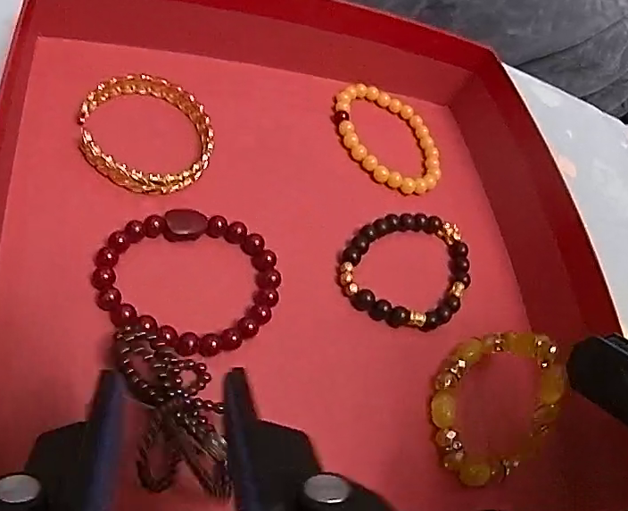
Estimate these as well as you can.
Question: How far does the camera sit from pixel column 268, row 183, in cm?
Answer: 22.9 centimeters.

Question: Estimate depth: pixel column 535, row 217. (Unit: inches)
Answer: 10.2 inches.

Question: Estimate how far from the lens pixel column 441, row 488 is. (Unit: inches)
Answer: 7.6 inches.

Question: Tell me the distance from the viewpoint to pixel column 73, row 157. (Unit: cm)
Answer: 19.5 centimeters.

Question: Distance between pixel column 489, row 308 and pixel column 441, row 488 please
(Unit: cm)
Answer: 8.9 centimeters.

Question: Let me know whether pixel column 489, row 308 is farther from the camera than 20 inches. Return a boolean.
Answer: False

